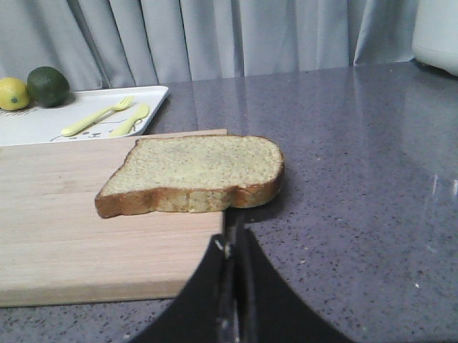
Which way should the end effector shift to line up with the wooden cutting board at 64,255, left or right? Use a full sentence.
Horizontally, the wooden cutting board at 64,255 is offset from the gripper to the left.
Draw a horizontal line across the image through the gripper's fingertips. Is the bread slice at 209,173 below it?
No.
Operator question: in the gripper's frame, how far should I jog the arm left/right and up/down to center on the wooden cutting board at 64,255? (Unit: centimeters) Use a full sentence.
To center the wooden cutting board at 64,255 on the tool axis, the gripper moves 10.9 centimeters left and 6.7 centimeters down.
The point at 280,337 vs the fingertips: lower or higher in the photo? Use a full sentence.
The point at 280,337 is lower in the photo.
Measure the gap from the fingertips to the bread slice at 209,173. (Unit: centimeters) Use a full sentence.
The gap between the jaw tips and the bread slice at 209,173 is about 16.5 centimeters.
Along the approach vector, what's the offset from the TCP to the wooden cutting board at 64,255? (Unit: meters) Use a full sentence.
In the pointing direction, the distance still to close between the jaws and the wooden cutting board at 64,255 is 0.097 meters.
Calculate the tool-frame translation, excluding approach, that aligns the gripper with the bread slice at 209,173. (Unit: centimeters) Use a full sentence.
To center the bread slice at 209,173 on the tool axis, the gripper moves 1.8 centimeters left and 3.5 centimeters down.
